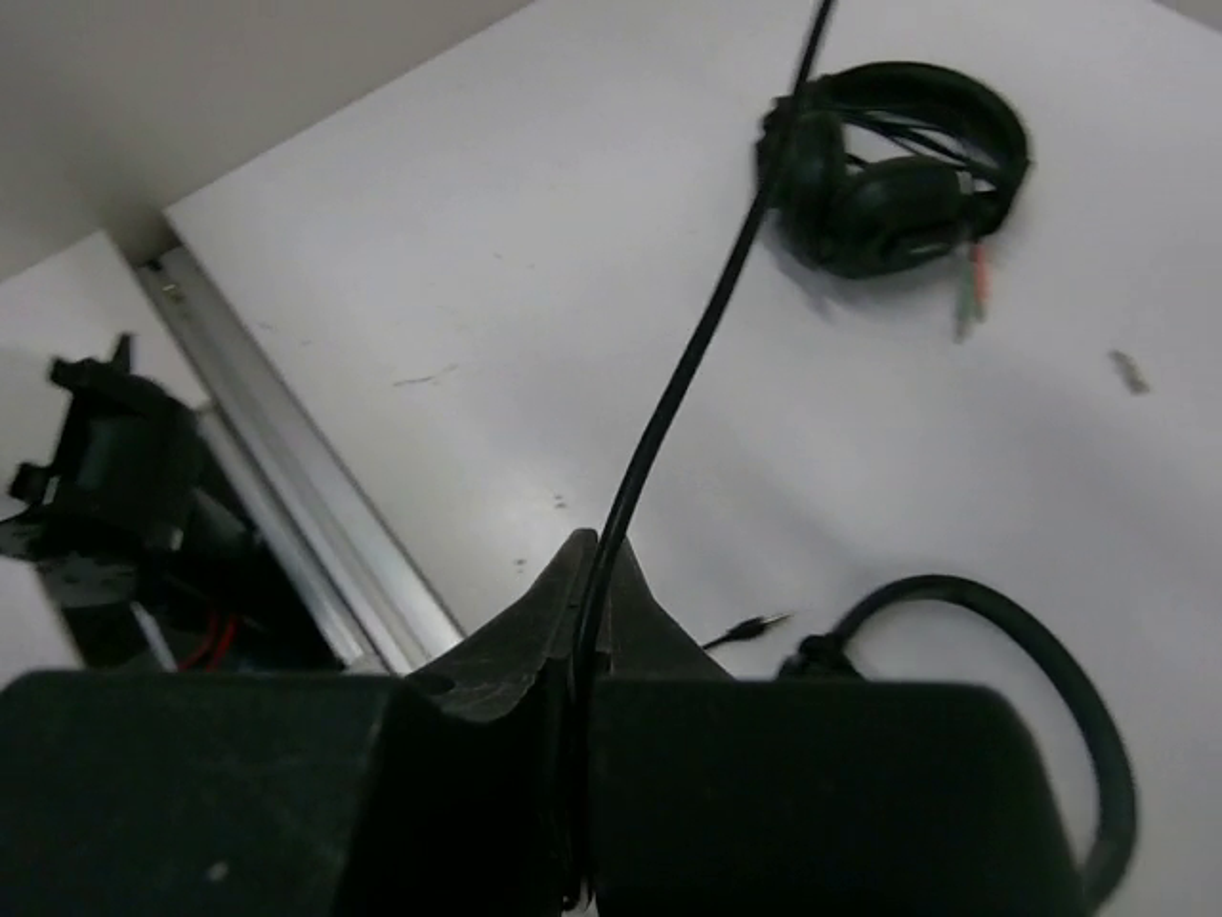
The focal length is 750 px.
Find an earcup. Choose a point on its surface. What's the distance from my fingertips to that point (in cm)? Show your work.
Where the fingertips would meet: pixel (598, 549), depth ≈ 14.9 cm
Earcup: pixel (898, 214), depth ≈ 42.0 cm
Forward = object depth - fingertip depth = 42.0 - 14.9 = 27.1 cm
Right of the fingertips ≈ 15.8 cm
Down from the fingertips ≈ -15.3 cm
Distance = √(forward² + right² + down²) = √(27.1² + 15.8² + (-15.3)²) = 34.9 cm
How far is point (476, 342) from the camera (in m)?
0.476
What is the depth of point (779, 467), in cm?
42.0
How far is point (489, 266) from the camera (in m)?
0.504
